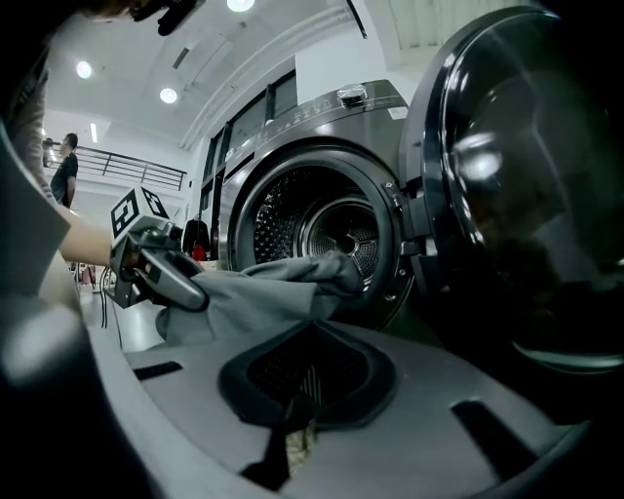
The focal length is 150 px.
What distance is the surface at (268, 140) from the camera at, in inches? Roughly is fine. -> Around 13 in.
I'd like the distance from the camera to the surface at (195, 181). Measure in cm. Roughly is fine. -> It's about 332 cm away.
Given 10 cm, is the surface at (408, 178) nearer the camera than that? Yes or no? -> No
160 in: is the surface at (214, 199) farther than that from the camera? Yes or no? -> No
